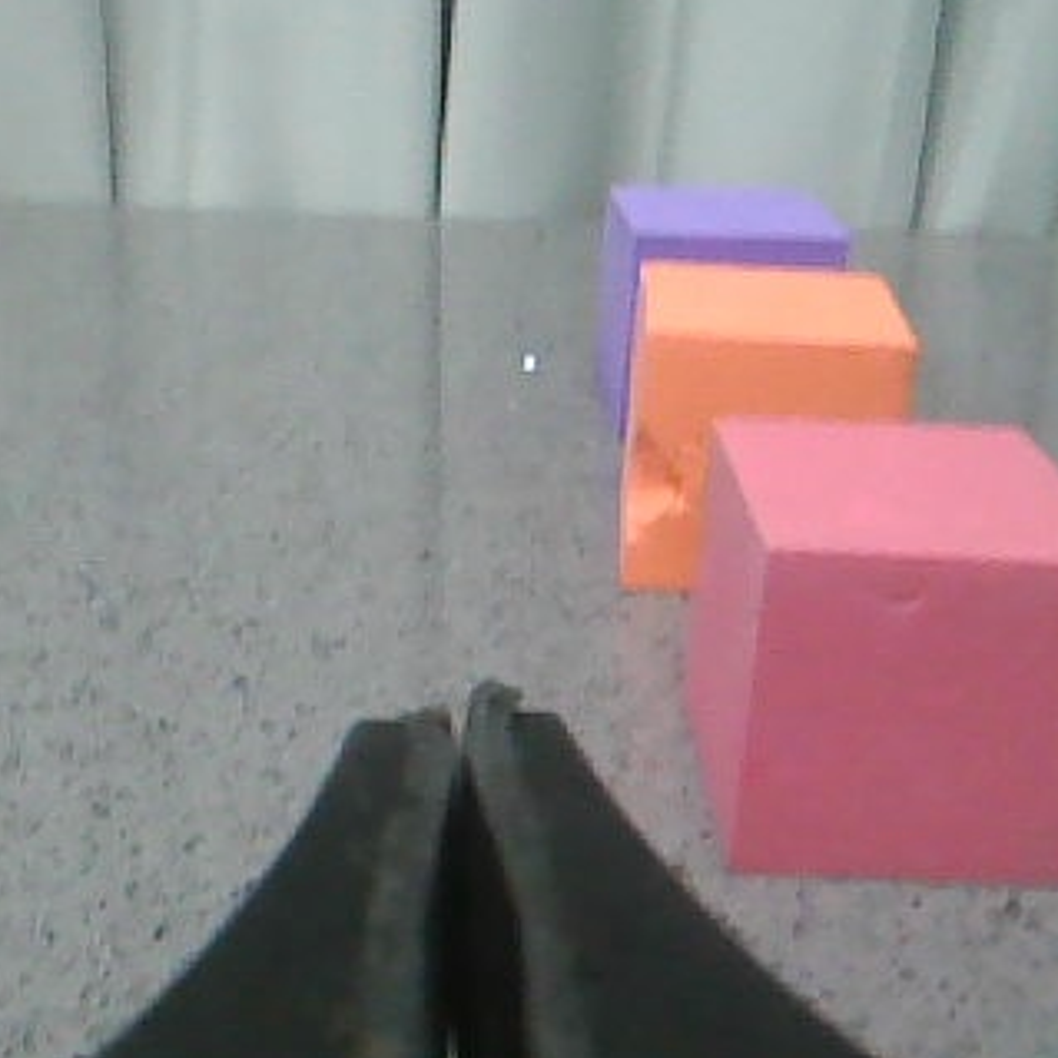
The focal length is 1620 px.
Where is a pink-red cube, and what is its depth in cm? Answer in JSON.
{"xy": [920, 595], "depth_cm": 25.4}
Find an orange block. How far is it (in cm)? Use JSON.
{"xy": [734, 339], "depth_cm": 34.7}
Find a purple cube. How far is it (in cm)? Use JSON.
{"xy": [655, 220], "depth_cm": 45.9}
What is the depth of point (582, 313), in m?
0.577
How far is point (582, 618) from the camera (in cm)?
35.8
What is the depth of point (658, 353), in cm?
35.0
